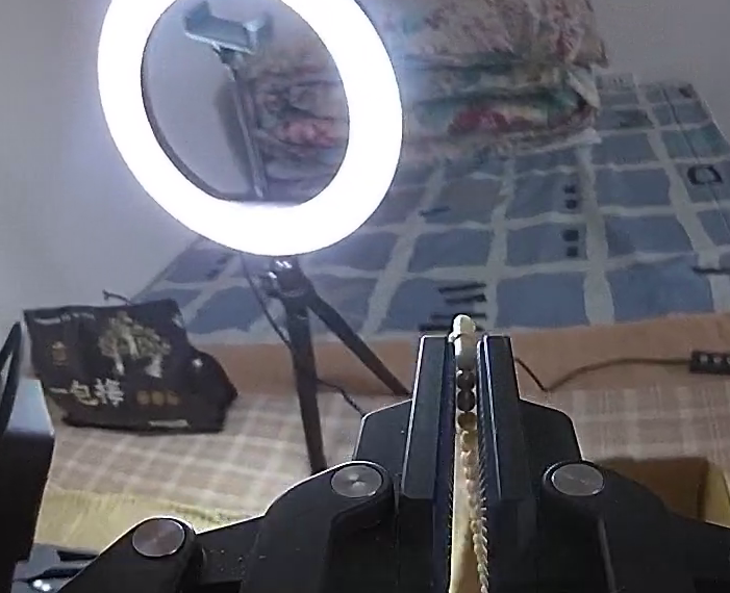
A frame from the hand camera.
From the camera's point of view, which is nearer: pixel (709,184) or pixel (376,396)? Pixel (376,396).
Camera distance of pixel (185,351)? Roughly is fine. Spell it out. Sixty-four centimetres.
Give me the range from the camera to pixel (634,408). Roughly is fine. Spell it out. Fifty-five centimetres.
How far is pixel (159,426) from me, looking through this camera? Roughly is fine. Spell it out. Sixty-eight centimetres.
Tell me the distance between the camera and pixel (576,577). Roughly is fine. Spell it out. Seven centimetres.
